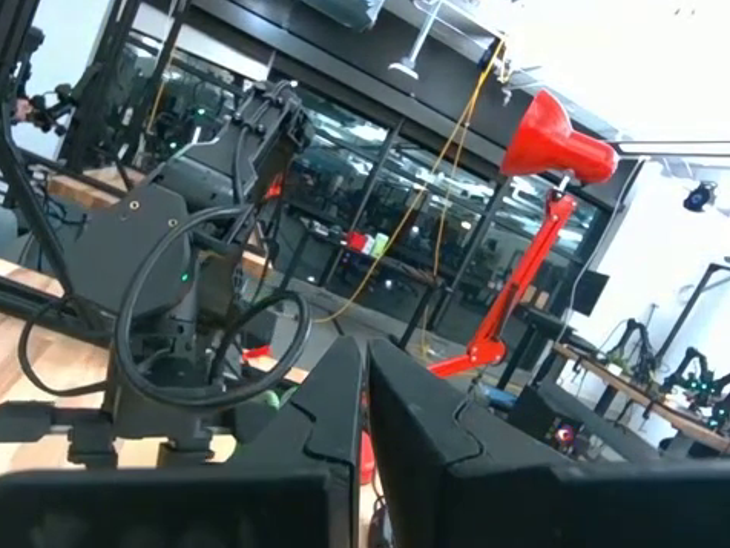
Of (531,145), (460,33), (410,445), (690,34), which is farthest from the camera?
(460,33)

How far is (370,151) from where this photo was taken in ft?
14.190

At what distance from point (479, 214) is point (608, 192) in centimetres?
122.2

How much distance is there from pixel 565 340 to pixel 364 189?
6.541 ft

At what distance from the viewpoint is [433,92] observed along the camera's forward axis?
4347 millimetres

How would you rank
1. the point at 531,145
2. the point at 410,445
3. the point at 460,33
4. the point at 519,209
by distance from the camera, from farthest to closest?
the point at 519,209 → the point at 460,33 → the point at 531,145 → the point at 410,445

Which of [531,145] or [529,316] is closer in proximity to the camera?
[531,145]

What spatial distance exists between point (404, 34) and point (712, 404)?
3.470 meters

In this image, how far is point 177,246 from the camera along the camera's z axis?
28.2cm

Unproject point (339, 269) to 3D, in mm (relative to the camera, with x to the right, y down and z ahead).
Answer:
(-233, -41, 4429)

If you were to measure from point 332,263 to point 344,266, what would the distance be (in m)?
0.114

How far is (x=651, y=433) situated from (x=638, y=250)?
1684 millimetres

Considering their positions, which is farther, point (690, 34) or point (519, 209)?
point (519, 209)

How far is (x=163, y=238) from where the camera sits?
27.6 cm

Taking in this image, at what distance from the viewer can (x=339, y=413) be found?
70 millimetres

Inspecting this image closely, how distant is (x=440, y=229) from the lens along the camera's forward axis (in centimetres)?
453.8

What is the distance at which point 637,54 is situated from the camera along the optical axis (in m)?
3.491

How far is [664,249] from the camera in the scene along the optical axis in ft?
14.263

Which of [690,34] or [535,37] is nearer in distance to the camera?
[690,34]

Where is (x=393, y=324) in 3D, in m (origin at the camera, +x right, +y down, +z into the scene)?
(0.248, 0.461, 4.611)

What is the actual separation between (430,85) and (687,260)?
254.1 centimetres

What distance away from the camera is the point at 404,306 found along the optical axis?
458.8cm

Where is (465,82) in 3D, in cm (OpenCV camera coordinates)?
(85.7, -165.5, 438.7)
